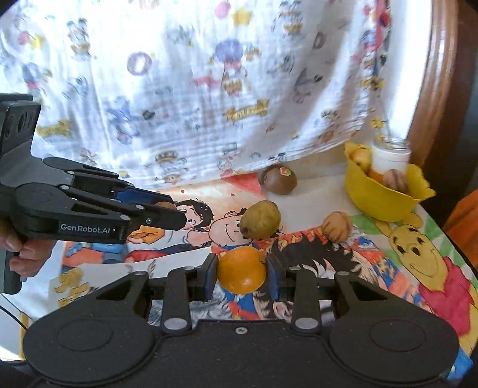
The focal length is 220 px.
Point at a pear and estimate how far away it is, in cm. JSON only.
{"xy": [260, 219], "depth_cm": 32.0}
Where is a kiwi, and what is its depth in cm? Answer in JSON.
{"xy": [280, 180], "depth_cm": 41.9}
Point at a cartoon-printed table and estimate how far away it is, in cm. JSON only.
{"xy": [423, 259], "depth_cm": 32.2}
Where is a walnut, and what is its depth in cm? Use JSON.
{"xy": [337, 226], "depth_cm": 33.1}
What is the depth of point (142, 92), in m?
0.251
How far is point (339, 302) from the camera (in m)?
0.075
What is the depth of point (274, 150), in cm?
40.3
